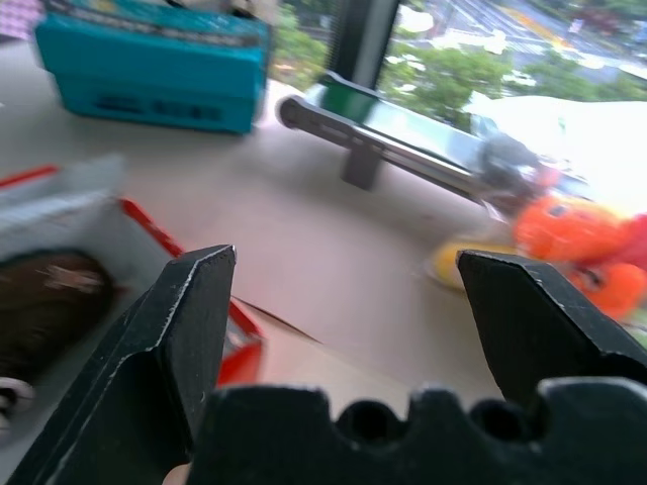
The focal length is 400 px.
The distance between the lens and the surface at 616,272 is 9.0 inches.
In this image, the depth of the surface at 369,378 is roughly 9.5 inches.
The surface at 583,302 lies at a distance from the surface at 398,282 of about 9.8 inches.
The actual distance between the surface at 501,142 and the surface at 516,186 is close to 1.8 inches.
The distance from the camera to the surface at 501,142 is 12.4 inches.
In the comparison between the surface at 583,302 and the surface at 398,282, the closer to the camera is the surface at 583,302.
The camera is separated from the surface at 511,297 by 3.1 inches.
